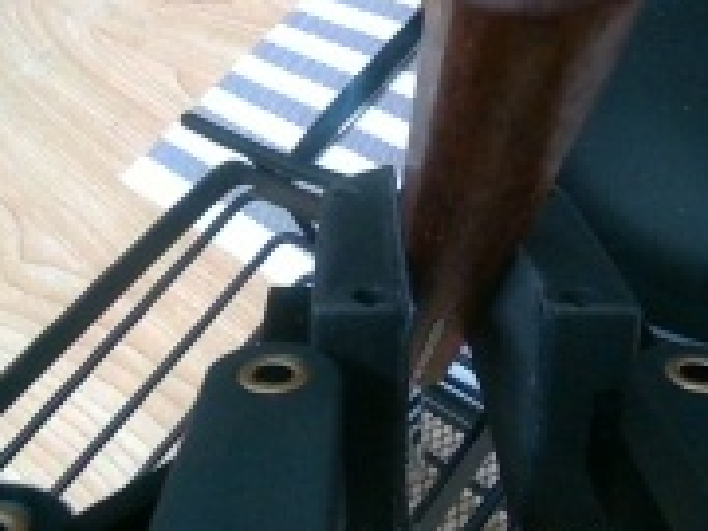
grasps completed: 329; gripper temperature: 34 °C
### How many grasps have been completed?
329 grasps

### In this image, which is closer: the spot at pixel (112,155) or the spot at pixel (379,359)?
the spot at pixel (379,359)

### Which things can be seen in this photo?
A brown rod-like handle, a black wire rack, a striped mat, black gripper fingers

### Looking at this photo, what's the depth of the brown wooden utensil handle near (513,25) in inches?
2.1 in

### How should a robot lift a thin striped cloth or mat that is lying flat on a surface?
Pinch it by an edge or corner and lift slowly so it doesn't snag or bunch up.

### The spot at pixel (379,359) to the brown wooden utensil handle near (513,25), how far in inches?
1.4 in

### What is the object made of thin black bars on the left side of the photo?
A black wire rack

### How far does the camera sit from the spot at pixel (623,517) in inches?
3.0 in

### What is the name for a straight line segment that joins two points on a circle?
It is called a chord.

